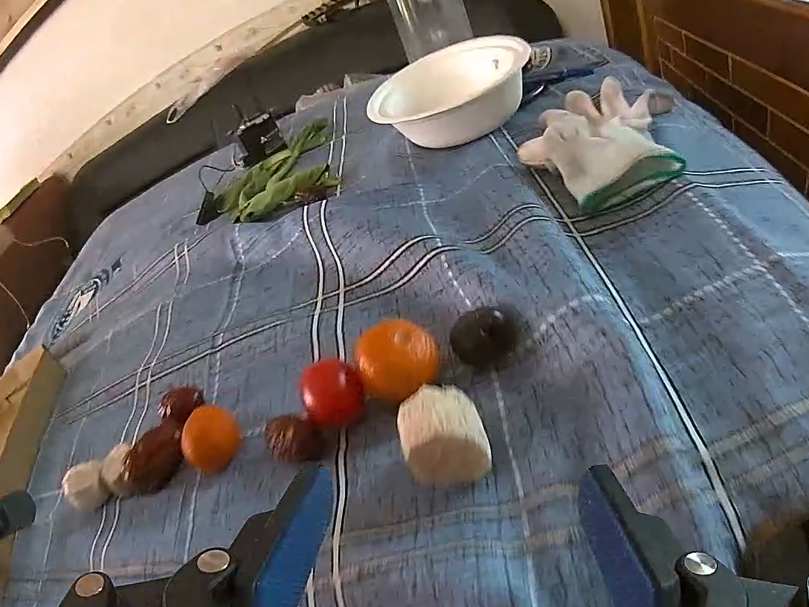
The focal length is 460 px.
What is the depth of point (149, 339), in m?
0.306
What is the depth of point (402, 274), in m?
0.251
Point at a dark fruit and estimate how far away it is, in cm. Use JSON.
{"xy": [483, 338], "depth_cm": 18.8}
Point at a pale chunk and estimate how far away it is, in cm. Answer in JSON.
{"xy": [444, 442], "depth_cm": 15.0}
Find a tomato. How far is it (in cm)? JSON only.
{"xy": [332, 390], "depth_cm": 18.4}
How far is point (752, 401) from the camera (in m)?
0.142
